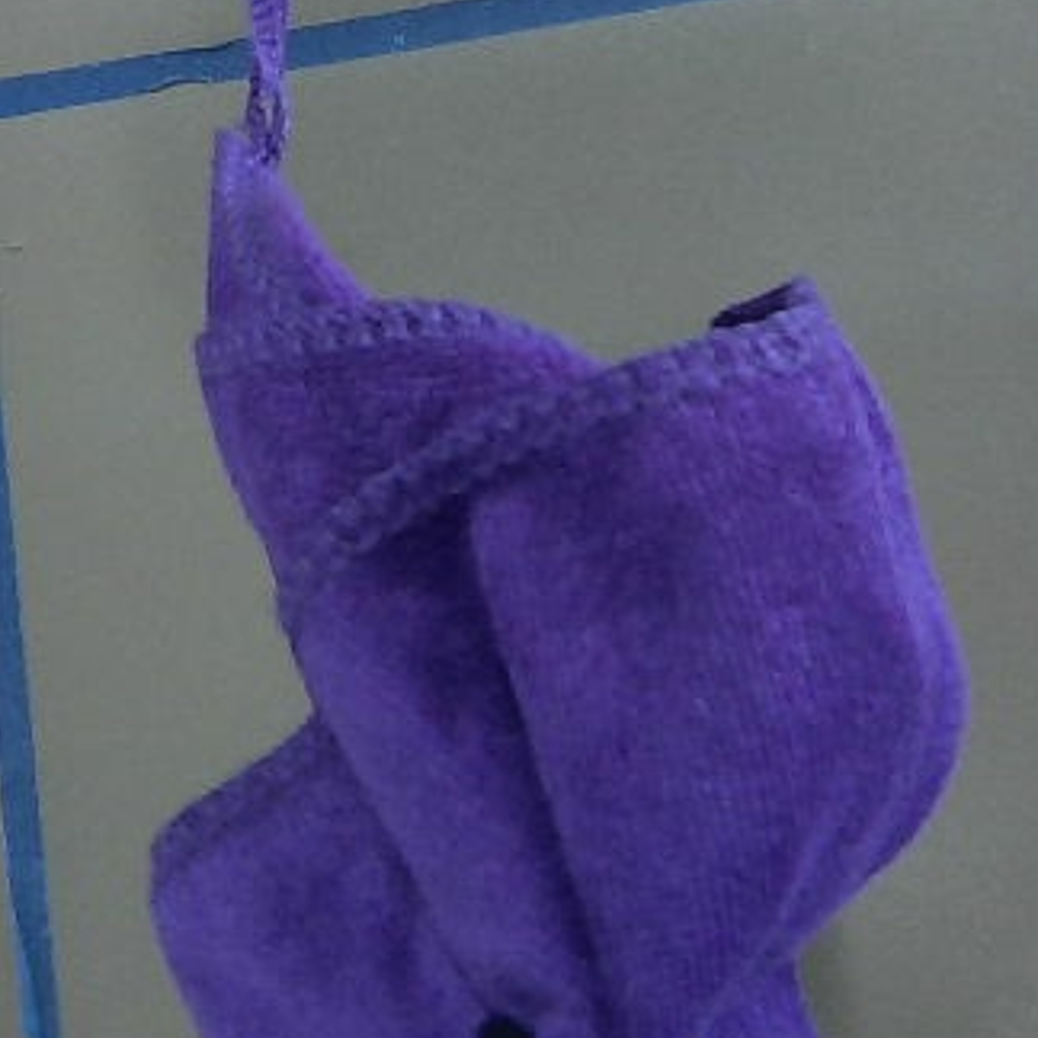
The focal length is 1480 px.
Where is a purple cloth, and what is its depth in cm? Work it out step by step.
Location: (619, 619)
Opposite edges: (262, 532), (936, 586)
Apparent size = √((936 - 262)² + (586 - 532)²) = 676 px
True size ≈ 7.3 cm
Depth = focal length · true size / apparent size = 1480 · 7.3 / 676 = 16.0 cm
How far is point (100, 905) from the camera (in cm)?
35.3
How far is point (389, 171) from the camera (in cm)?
35.4
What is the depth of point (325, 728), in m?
0.164
